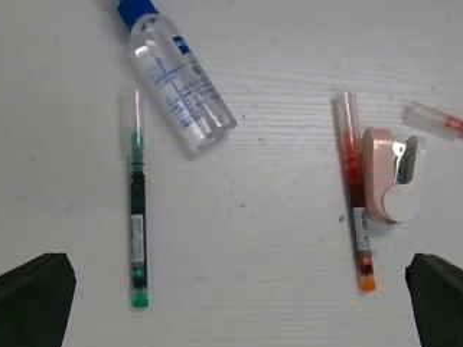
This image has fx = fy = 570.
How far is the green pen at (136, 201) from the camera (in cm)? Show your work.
Real span ≈ 13.9 cm
Opposite edges: (133, 94), (139, 308)
Apparent span = √((139 − 133)² + (308 − 94)²) = 214 px
Distance from the camera = focal length × real span ÷ apparent span = 570 × 13.9 ÷ 214 = 37.0 cm
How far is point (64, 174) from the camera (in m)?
0.354
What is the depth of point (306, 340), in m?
0.373
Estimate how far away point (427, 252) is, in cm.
40.1
